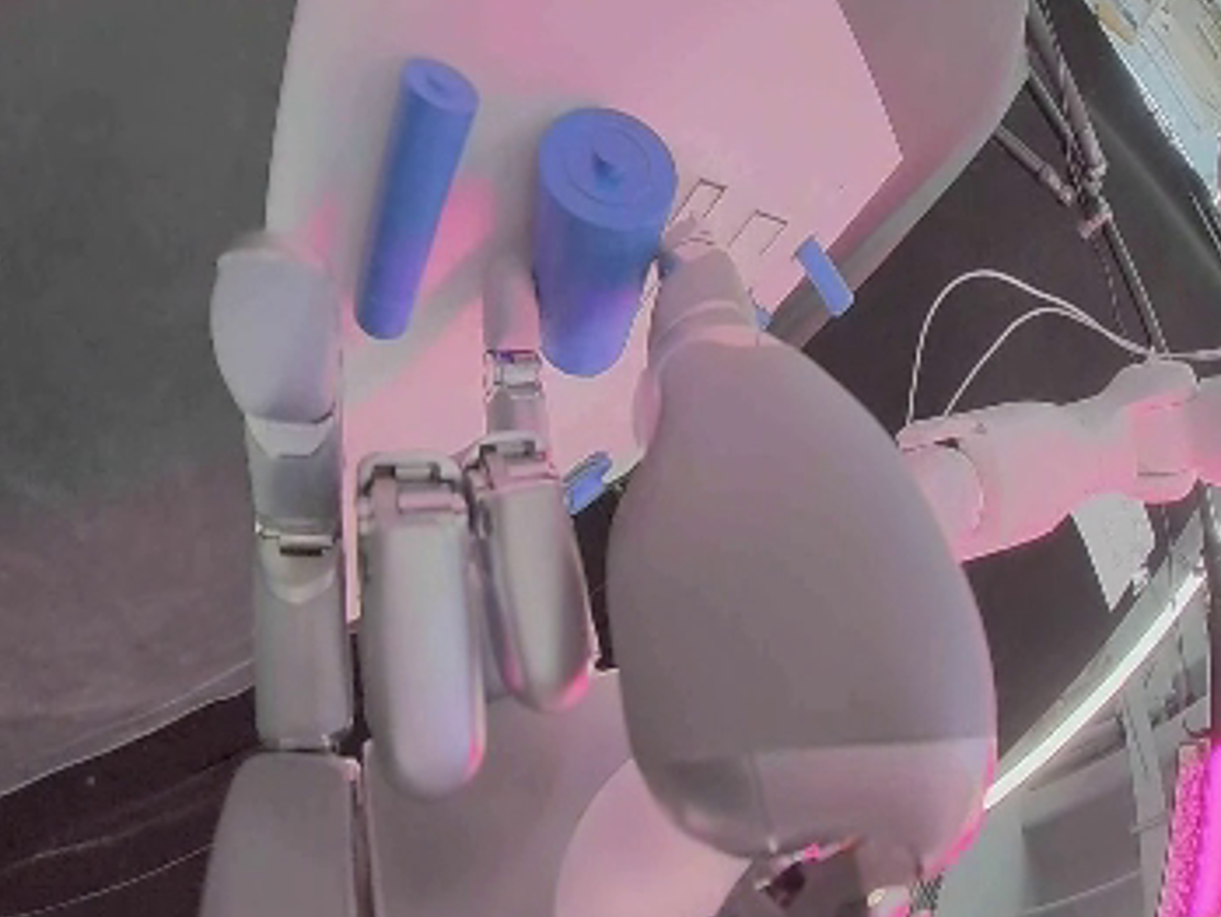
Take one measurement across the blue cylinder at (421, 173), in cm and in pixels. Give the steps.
True span ≈ 4.7 cm
Edges: (387, 336), (443, 69)
Span in pixels = √((443 - 387)² + (336 - 69)²) = 273 px
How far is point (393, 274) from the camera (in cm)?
8.7
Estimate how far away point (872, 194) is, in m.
0.313
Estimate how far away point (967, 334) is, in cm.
61.8
